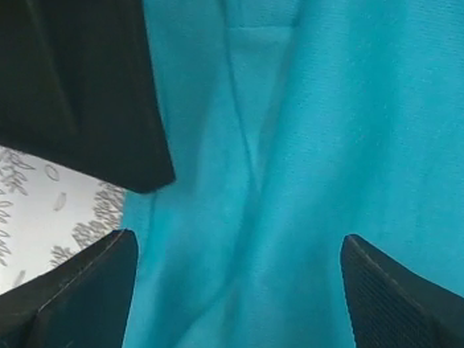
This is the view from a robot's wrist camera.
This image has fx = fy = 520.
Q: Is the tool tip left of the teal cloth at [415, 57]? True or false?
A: True.
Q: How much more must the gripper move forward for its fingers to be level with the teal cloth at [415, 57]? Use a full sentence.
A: Only counting the approach direction, the teal cloth at [415, 57] is forward of the fingertip plane by 0.052 m.
